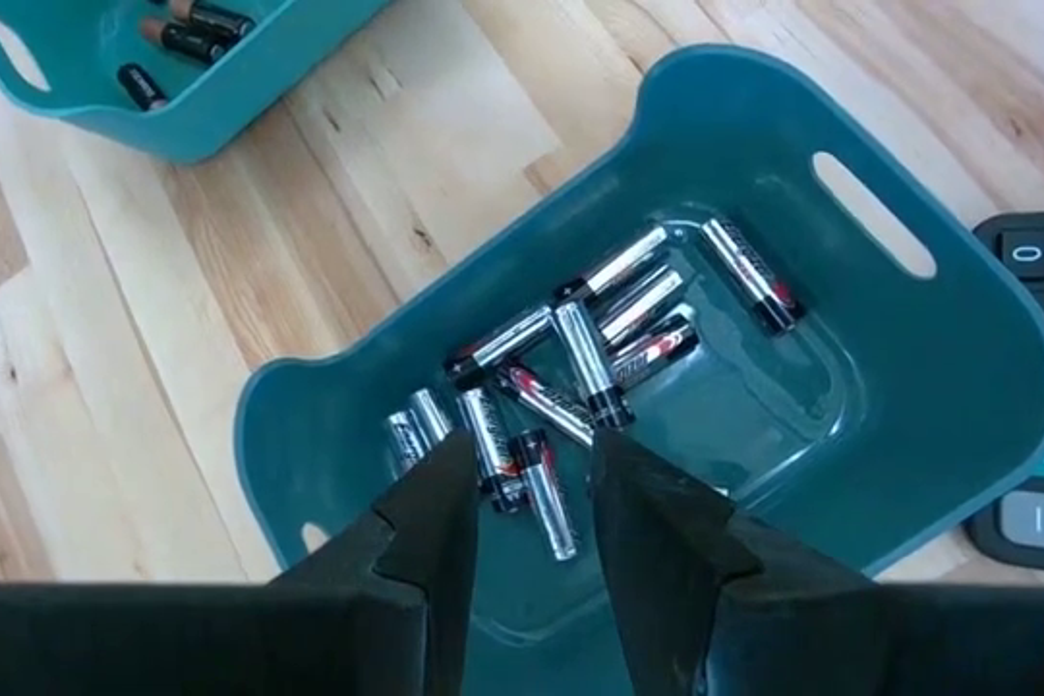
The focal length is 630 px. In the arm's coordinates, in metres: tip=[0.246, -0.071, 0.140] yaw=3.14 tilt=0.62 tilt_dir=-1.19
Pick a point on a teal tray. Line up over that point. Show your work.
Teal tray: pixel (845, 418)
Going straight down, the gripper lands at: (596, 480)
Gap right in the image ~ 0.089 m
Gap up in the image ~ 0.020 m
Image right, in the arm's axes = (cos(yaw), sin(yaw)) = (cos(3.14), sin(3.14)) = (-1.000, 0.002)
Image up, in the arm's axes = (-sin(yaw), cos(yaw)) = (-0.002, -1.000)
Move = gap right * image right + gap up * image up = 0.089 * (-1.000, 0.002) + 0.020 * (-0.002, -1.000) = (-0.089, -0.020) m
Target = tip + move = (0.246, -0.071) + (-0.089, -0.020) = (0.157, -0.091) m
Length of the move = sqrt((-0.089)**2 + (-0.020)**2) = 0.091 m
Lined up already (within 0.02 m)? 0.091 >= 0.02, so no
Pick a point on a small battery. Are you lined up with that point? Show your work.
Small battery: pixel (532, 451)
Going straight down, the gripper lands at: (596, 480)
Gap right in the image ~ -0.022 m
Gap up in the image ~ 0.010 m
Image right, in the arm's axes = (cos(yaw), sin(yaw)) = (cos(3.14), sin(3.14)) = (-1.000, 0.002)
Image up, in the arm's axes = (-sin(yaw), cos(yaw)) = (-0.002, -1.000)
Move = gap right * image right + gap up * image up = -0.022 * (-1.000, 0.002) + 0.010 * (-0.002, -1.000) = (0.022, -0.010) m
Target = tip + move = (0.246, -0.071) + (0.022, -0.010) = (0.268, -0.081) m
Length of the move = sqrt(0.022**2 + (-0.010)**2) = 0.024 m
Lined up (within 0.02 m)? 0.024 >= 0.02, so no
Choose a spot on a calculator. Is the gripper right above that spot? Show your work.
Calculator: pixel (1027, 530)
Going straight down, the gripper lands at: (596, 480)
Gap right in the image ~ 0.133 m
Gap up in the image ~ -0.017 m
Image right, in the arm's axes = (cos(yaw), sin(yaw)) = (cos(3.14), sin(3.14)) = (-1.000, 0.002)
Image up, in the arm's axes = (-sin(yaw), cos(yaw)) = (-0.002, -1.000)
Move = gap right * image right + gap up * image up = 0.133 * (-1.000, 0.002) + (-0.017) * (-0.002, -1.000) = (-0.133, 0.017) m
Target = tip + move = (0.246, -0.071) + (-0.133, 0.017) = (0.113, -0.054) m
Length of the move = sqrt((-0.133)**2 + 0.017**2) = 0.134 m
Lined up (within 0.02 m)? 0.134 >= 0.02, so no
